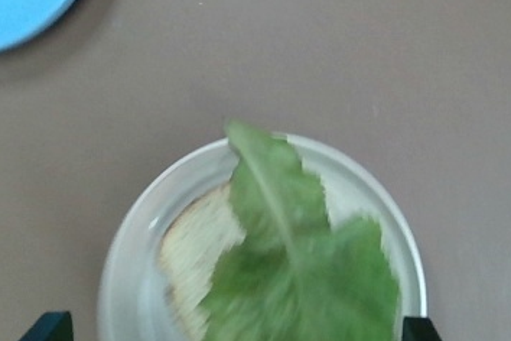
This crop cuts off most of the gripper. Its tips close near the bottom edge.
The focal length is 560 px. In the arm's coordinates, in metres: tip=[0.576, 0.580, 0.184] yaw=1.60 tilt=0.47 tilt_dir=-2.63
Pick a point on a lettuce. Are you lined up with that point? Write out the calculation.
Lettuce: pixel (299, 307)
Where the gripper would land: (309, 317)
Gap right in the image ≈ -0.004 m
Gap up in the image ≈ 0.005 m
Image right, in the arm's axes = (cos(yaw), sin(yaw)) = (cos(1.60), sin(1.60)) = (-0.029, 1.000)
Image up, in the arm's axes = (-sin(yaw), cos(yaw)) = (-1.000, -0.029)
Move = gap right × image right + gap up × image up = -0.004 × (-0.029, 1.000) + 0.005 × (-1.000, -0.029) = (-0.005, -0.004) m
Goal = tip + move = (0.576, 0.580) + (-0.005, -0.004) = (0.571, 0.576) m
Length of the move = √((-0.005)² + (-0.004)²) = 0.006 m
Lined up (within 0.02 m)? 0.006 < 0.02, so yes
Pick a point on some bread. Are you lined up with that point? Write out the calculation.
Bread: pixel (188, 253)
Where the gripper would land: (309, 317)
Gap right in the image ≈ -0.090 m
Gap up in the image ≈ 0.038 m
Image right, in the arm's axes = (cos(yaw), sin(yaw)) = (cos(1.60), sin(1.60)) = (-0.029, 1.000)
Image up, in the arm's axes = (-sin(yaw), cos(yaw)) = (-1.000, -0.029)
Move = gap right × image right + gap up × image up = -0.090 × (-0.029, 1.000) + 0.038 × (-1.000, -0.029) = (-0.035, -0.091) m
Goal = tip + move = (0.576, 0.580) + (-0.035, -0.091) = (0.541, 0.489) m
Length of the move = √((-0.035)² + (-0.091)²) = 0.097 m
Lined up (within 0.02 m)? 0.097 ≥ 0.02, so no
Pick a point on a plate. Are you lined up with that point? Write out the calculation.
Plate: pixel (124, 312)
Where the gripper would land: (309, 317)
Gap right in the image ≈ -0.130 m
Gap up in the image ≈ 0.002 m
Image right, in the arm's axes = (cos(yaw), sin(yaw)) = (cos(1.60), sin(1.60)) = (-0.029, 1.000)
Image up, in the arm's axes = (-sin(yaw), cos(yaw)) = (-1.000, -0.029)
Move = gap right × image right + gap up × image up = -0.130 × (-0.029, 1.000) + 0.002 × (-1.000, -0.029) = (0.002, -0.130) m
Goal = tip + move = (0.576, 0.580) + (0.002, -0.130) = (0.578, 0.450) m
Length of the move = √(0.002² + (-0.130)²) = 0.130 m
Lined up (within 0.02 m)? 0.130 ≥ 0.02, so no
